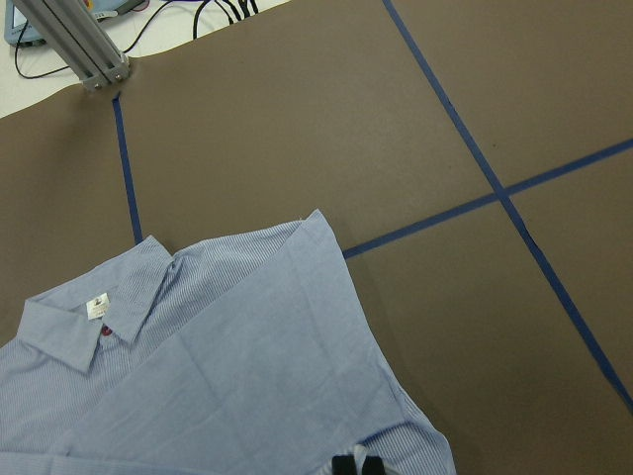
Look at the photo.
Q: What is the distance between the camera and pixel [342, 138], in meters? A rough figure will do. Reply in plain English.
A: The camera is separated from pixel [342, 138] by 0.55 meters.
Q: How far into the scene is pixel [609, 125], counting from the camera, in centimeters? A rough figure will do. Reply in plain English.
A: The distance from the camera to pixel [609, 125] is 49 centimeters.
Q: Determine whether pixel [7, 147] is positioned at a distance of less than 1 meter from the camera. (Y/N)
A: Y
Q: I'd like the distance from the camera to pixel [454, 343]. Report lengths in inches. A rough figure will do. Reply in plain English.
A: From the viewpoint of this photo, pixel [454, 343] is 17 inches away.
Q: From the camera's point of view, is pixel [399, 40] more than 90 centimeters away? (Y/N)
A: N
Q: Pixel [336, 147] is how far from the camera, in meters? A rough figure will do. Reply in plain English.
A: Seen from the camera, pixel [336, 147] lies at a depth of 0.54 meters.
